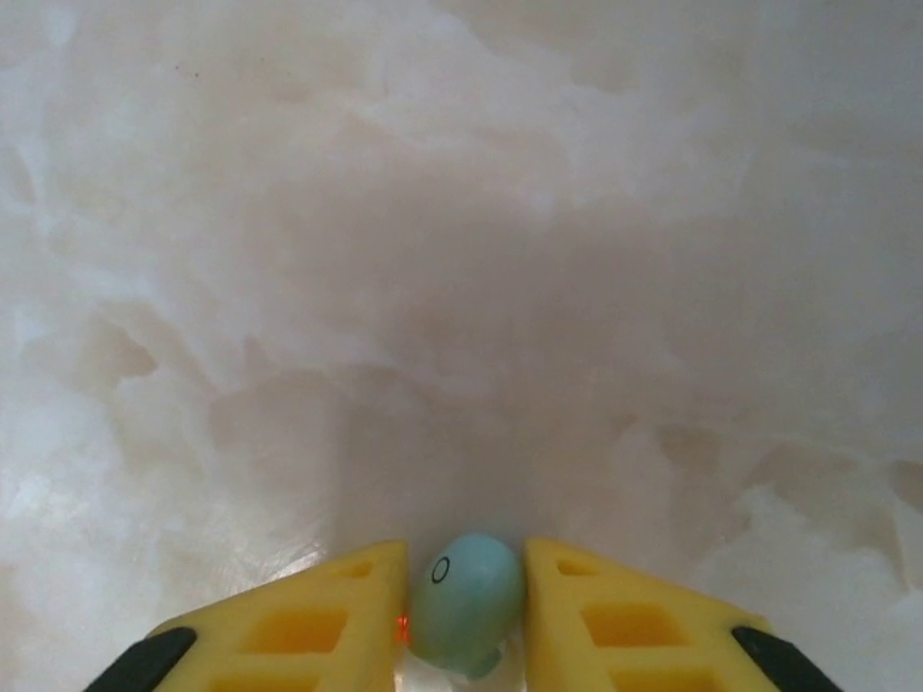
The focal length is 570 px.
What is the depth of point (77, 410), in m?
0.099
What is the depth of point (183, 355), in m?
0.096
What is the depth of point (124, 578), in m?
0.100
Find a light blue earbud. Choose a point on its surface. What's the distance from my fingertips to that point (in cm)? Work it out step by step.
Where the fingertips would meet: pixel (465, 566), depth ≈ 9.3 cm
Light blue earbud: pixel (469, 597), depth ≈ 8.2 cm
Forward = object depth - fingertip depth = 8.2 - 9.3 = -1.1 cm
Right of the fingertips ≈ 0.0 cm
Down from the fingertips ≈ 0.0 cm
Distance = √(forward² + right² + down²) = √((-1.1)² + 0.0² + 0.0²) = 1.1 cm
